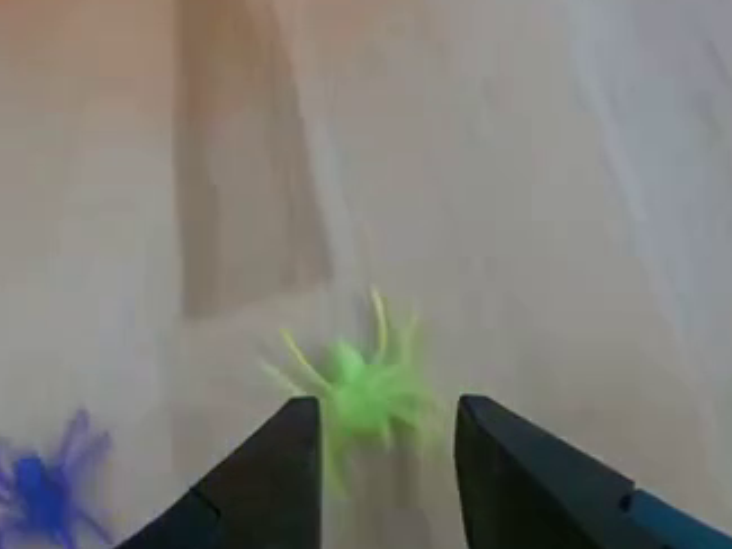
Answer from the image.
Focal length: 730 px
move needed by the fingertips to reach the purple spider seen at (37, 491), gripper frame
Don't use digits.
Answer: seventy millimetres to the left, thirty-two millimetres down, twenty-seven millimetres forward
The green spider seen at (372, 394) closer than 30 millimetres to the fingertips? Return a boolean.
Answer: true
